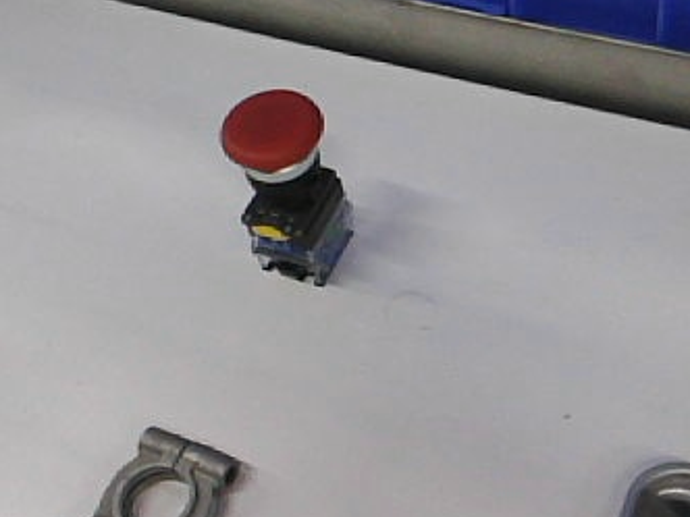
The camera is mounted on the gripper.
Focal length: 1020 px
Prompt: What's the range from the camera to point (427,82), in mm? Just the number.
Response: 489

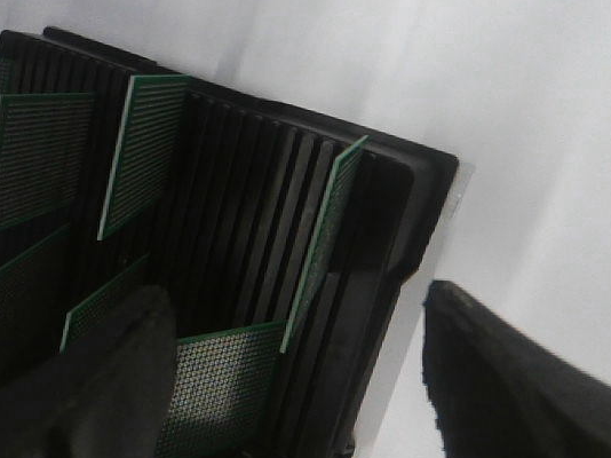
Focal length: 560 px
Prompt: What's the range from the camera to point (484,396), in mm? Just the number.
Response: 91

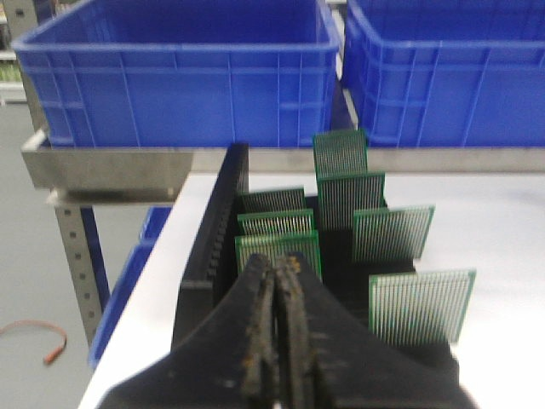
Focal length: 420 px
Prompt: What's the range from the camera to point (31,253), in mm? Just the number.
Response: 1703

